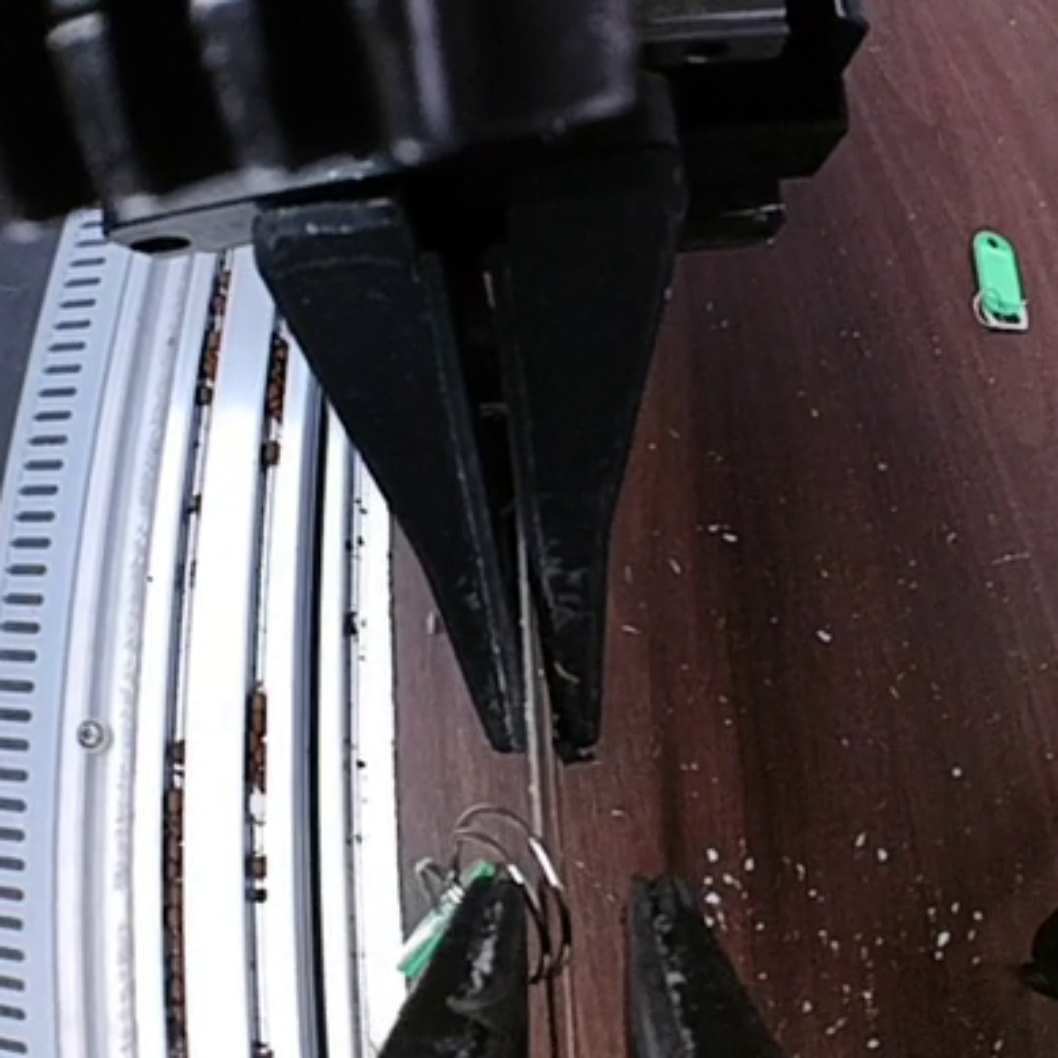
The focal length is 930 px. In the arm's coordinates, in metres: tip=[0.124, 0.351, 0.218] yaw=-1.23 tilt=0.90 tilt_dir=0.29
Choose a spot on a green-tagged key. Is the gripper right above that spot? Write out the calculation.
Green-tagged key: pixel (999, 303)
Spot straight below the gripper: (531, 890)
Offset right in the image ~ 0.214 m
Offset up in the image ~ 0.236 m
Image right, in the arm's axes = (cos(yaw), sin(yaw)) = (cos(-1.23), sin(-1.23)) = (0.334, -0.942)
Image up, in the arm's axes = (-sin(yaw), cos(yaw)) = (0.942, 0.334)
Move = offset right * image right + offset up * image up = 0.214 * (0.334, -0.942) + 0.236 * (0.942, 0.334) = (0.294, -0.123) m
Goal = tip + move = (0.124, 0.351) + (0.294, -0.123) = (0.418, 0.228) m
Distance to move = sqrt(0.294**2 + (-0.123)**2) = 0.319 m
Lined up (within 0.02 m)? 0.319 >= 0.02, so no
